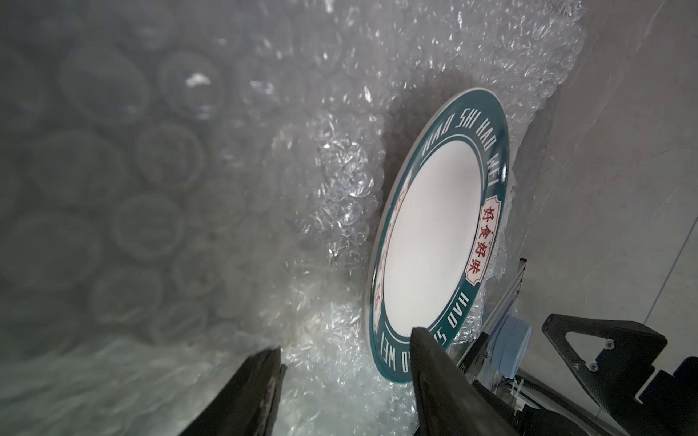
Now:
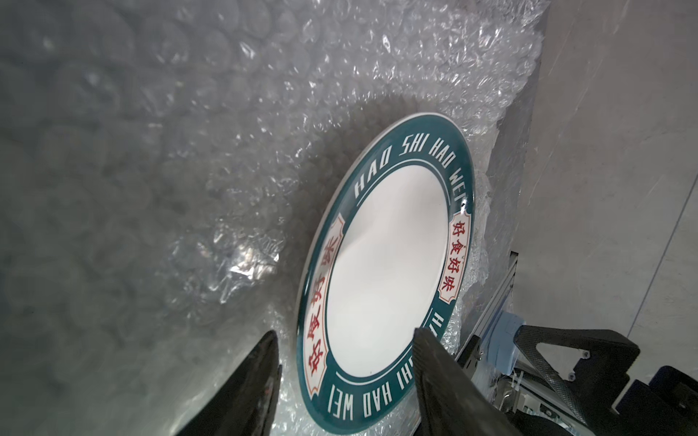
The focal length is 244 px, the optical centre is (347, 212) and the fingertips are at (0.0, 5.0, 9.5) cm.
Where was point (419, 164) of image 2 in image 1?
[466, 141]
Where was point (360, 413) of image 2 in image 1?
[399, 367]
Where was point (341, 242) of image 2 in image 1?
[404, 196]
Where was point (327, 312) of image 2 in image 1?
[386, 261]
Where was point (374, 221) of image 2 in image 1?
[426, 185]
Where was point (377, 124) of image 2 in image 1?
[441, 94]
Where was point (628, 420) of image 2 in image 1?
[653, 409]
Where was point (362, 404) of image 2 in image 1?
[401, 360]
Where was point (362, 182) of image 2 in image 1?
[429, 143]
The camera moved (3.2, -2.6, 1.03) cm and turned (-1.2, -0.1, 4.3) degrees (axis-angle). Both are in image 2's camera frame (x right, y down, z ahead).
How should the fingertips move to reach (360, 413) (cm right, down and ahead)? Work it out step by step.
Same point in image 1: (399, 367)
Lens distortion: small
Without the rotation = (399, 367) rotated by (1.2, 0.1, -4.3) degrees = (410, 356)
Disparity in y = 356 - 413 = -57 px
Pixels from centre = 356 - 212 = 144 px
Depth = (focal length * move down - pixels from centre * move ahead) / disparity = (244 * (-2.6) - 144 * 1.03) / (-57) = (-634.4 - 148.32) / (-57) = -782.72 / (-57) = 13.7 cm
Right of the camera ≈ 0.7 cm
Down from the camera ≈ 10.6 cm
Offset = (right, down, depth) - fingertips = (0.7, 10.6, 13.7) - (0.0, 5.0, 9.5) = (0.7, 5.6, 4.2) cm
Is that point where the fingertips would close? no
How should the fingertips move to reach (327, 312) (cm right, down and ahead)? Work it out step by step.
Same point in image 1: (386, 261)
Lens distortion: small
Without the rotation = (386, 261) rotated by (1.2, 0.1, -4.3) degrees = (390, 253)
Disparity in x = 390 - 327 = 63 px
Pixels from centre = 390 - 347 = 43 px
Depth = (focal length * move right - pixels from centre * move ahead) / disparity = (244 * 3.2 - 43 * 1.03) / 63 = (780.8 - 44.29) / 63 = 736.51 / 63 = 11.7 cm
Right of the camera ≈ -1.0 cm
Down from the camera ≈ 4.5 cm
Offset = (right, down, depth) - fingertips = (-1.0, 4.5, 11.7) - (0.0, 5.0, 9.5) = (-1.0, -0.5, 2.2) cm
Is that point where the fingertips would close? no
